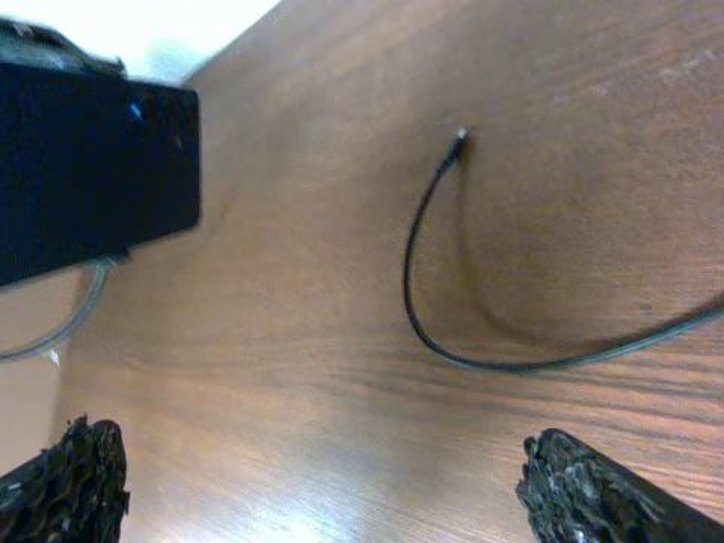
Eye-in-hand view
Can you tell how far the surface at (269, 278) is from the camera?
around 45.7 cm
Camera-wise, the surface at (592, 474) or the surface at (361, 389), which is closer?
the surface at (592, 474)
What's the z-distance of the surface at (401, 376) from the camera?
around 32.2 cm
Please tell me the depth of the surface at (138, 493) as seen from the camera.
around 55.7 cm
